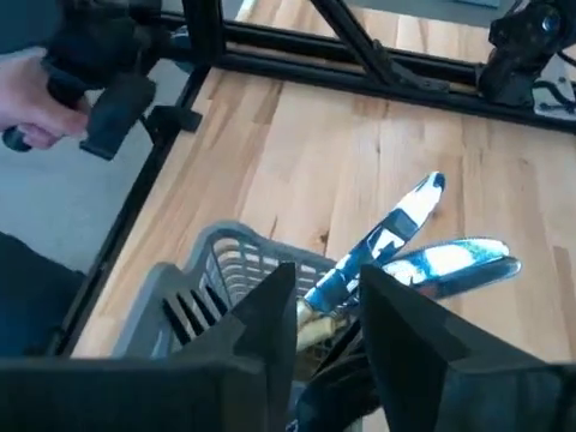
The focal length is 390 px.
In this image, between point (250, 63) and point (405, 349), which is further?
point (250, 63)

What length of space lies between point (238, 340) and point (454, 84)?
19.76 inches

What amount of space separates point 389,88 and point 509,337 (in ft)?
0.965

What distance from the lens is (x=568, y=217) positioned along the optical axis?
392 millimetres

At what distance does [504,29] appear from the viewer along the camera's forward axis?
0.402 m

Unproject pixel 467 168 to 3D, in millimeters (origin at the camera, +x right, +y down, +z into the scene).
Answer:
(195, -52, 420)

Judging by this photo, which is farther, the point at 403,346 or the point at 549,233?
the point at 549,233

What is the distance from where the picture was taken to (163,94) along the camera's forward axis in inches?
18.08

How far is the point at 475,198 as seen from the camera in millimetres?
401

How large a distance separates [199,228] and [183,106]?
16.4 cm

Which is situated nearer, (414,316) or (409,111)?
(414,316)

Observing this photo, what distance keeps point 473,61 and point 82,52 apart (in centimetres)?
46.6

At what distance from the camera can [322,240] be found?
0.369 m

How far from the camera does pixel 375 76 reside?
45.0cm

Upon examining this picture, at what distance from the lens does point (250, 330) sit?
6.7cm

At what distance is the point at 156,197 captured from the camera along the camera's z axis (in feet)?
1.273

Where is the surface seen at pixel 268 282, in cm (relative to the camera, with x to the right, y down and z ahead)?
(-0.5, 1.5, 9.1)

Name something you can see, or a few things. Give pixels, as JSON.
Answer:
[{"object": "shiny knife", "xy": [397, 228]}]
